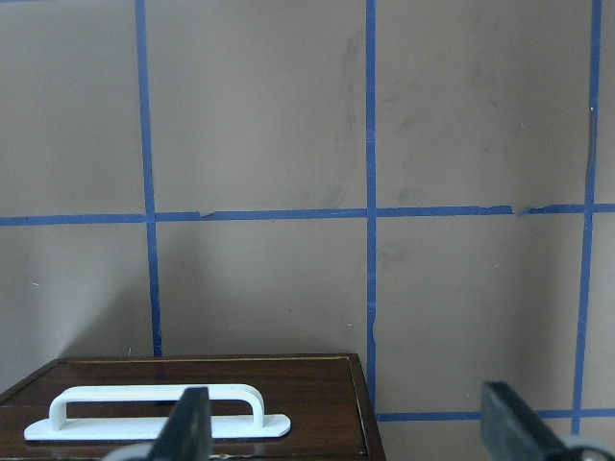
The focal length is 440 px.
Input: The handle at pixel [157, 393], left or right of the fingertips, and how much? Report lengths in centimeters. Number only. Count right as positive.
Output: -13
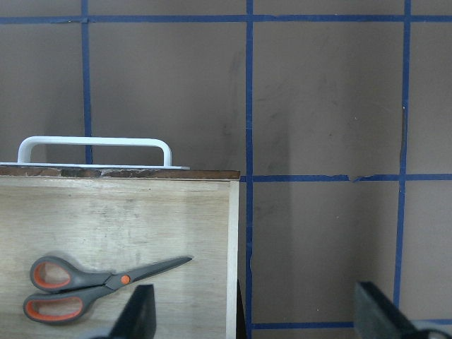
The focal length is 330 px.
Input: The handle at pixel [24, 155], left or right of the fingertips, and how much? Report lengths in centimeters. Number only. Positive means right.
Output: -24
